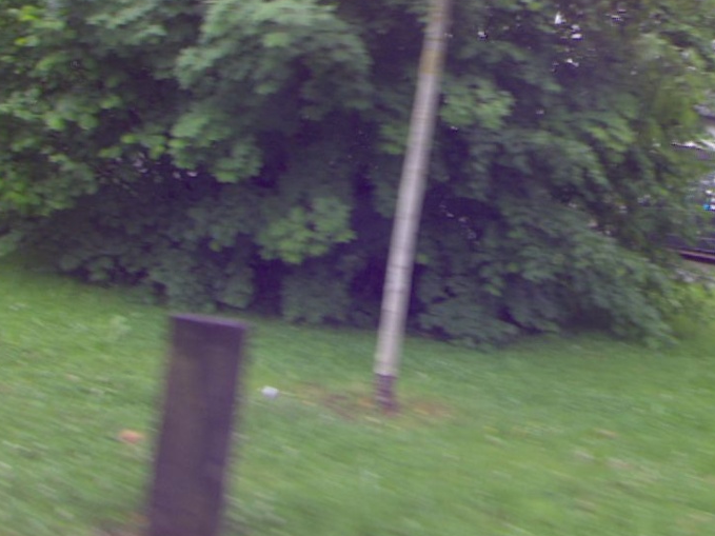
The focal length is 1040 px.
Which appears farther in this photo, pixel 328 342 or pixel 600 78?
pixel 600 78

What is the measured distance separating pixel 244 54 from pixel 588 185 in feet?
12.5

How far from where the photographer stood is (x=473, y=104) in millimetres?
8330

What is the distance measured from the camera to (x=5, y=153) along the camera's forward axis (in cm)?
902

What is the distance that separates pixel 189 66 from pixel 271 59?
27.4 inches

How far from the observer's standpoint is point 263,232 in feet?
29.5

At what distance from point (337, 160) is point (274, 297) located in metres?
1.46

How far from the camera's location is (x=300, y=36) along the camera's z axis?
758 cm

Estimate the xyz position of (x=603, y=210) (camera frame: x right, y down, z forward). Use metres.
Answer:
(2.78, -0.62, 11.53)

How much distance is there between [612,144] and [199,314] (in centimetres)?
400

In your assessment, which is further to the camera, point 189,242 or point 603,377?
point 189,242

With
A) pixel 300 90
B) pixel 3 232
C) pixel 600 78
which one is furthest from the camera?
pixel 3 232

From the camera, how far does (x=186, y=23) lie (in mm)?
8639

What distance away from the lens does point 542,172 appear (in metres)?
10.3

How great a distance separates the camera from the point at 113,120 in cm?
1033

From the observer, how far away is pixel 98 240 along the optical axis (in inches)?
374

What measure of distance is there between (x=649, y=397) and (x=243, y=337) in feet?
10.2

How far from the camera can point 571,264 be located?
30.6ft

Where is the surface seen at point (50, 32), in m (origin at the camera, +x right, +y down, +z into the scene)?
(-2.42, -1.80, 8.31)

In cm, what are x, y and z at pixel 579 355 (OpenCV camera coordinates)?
(197, 74, 913)

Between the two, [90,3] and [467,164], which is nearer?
[90,3]

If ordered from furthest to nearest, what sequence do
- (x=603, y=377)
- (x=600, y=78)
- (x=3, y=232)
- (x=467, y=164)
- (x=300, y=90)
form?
(x=3, y=232) > (x=600, y=78) > (x=300, y=90) > (x=467, y=164) > (x=603, y=377)

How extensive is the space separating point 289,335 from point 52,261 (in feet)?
9.39
